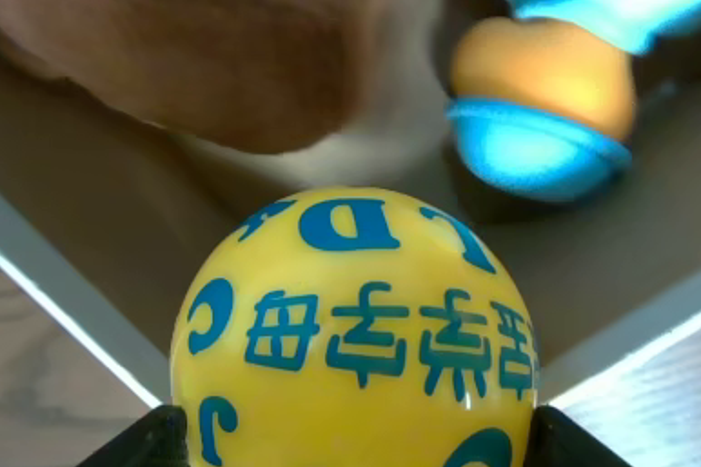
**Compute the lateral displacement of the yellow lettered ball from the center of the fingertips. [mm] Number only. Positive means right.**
2

